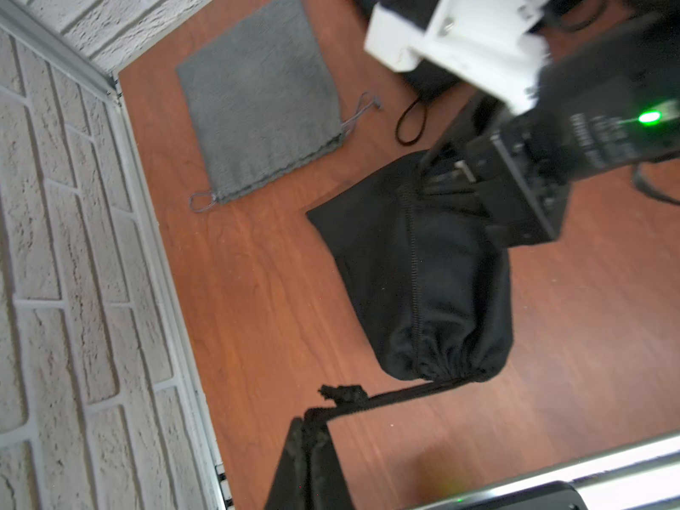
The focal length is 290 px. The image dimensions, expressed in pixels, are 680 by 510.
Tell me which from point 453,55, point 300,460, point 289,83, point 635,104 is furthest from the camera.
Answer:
point 289,83

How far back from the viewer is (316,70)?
14.75 inches

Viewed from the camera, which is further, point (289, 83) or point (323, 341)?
point (289, 83)

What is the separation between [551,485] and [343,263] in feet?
0.91

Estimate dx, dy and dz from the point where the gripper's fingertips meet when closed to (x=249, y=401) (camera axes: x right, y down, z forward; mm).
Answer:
(-103, 118, 248)

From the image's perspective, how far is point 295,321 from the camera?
0.34 metres

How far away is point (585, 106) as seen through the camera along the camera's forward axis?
0.464ft

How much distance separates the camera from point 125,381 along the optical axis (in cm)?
31.4

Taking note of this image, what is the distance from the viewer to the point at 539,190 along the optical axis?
0.532 ft

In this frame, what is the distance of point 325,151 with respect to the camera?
0.36 metres

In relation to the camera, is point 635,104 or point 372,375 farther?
point 372,375

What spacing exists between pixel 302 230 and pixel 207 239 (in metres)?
0.14

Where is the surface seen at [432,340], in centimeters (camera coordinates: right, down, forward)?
(9.1, 8.2, 30.0)

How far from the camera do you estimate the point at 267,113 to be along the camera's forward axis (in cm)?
37.8

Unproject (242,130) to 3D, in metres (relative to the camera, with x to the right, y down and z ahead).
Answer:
(-0.132, -0.156, 0.376)

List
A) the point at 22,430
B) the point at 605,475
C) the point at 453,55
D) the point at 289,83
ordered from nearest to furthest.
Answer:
the point at 453,55
the point at 22,430
the point at 605,475
the point at 289,83

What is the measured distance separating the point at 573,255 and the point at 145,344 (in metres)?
0.51

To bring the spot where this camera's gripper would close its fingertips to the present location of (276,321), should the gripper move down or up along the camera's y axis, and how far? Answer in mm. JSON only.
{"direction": "down", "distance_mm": 25}

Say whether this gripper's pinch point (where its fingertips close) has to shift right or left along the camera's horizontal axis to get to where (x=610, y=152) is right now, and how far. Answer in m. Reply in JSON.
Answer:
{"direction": "right", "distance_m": 0.128}

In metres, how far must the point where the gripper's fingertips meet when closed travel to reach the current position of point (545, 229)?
0.15

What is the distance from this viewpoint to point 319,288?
344 millimetres

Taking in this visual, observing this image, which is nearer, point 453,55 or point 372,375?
point 453,55

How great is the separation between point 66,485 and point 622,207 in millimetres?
575

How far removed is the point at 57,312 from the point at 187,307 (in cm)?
13.6

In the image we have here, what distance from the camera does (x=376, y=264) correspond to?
32.6cm

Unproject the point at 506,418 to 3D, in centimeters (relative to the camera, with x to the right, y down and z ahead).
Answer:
(16.3, 15.2, 29.8)

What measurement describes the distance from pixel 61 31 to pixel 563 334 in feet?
2.52
